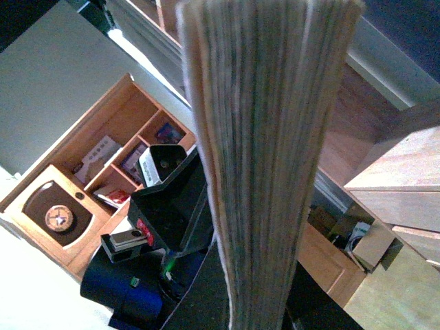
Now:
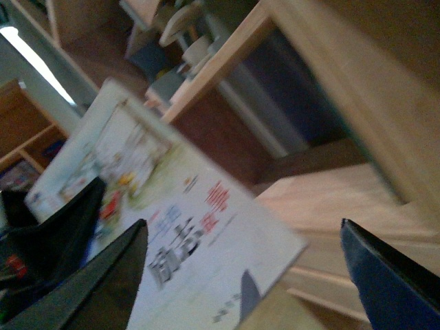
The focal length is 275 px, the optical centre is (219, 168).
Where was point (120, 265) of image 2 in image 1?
on the gripper
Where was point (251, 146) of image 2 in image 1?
[368, 99]
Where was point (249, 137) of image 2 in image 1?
[366, 90]
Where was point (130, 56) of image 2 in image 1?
hidden
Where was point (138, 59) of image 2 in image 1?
hidden
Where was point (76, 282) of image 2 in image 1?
on the gripper
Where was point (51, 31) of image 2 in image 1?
[158, 16]
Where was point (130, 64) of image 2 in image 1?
hidden
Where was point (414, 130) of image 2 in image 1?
out of view
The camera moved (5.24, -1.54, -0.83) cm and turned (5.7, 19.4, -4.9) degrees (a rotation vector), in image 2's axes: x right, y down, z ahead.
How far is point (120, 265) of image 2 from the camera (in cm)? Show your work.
In image 1: it moves with the camera, so can't triangulate
Depth by eye ≈ 7.9 cm
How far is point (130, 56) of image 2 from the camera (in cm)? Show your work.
In image 1: hidden, so can't triangulate
Depth by eye ≈ 77.2 cm
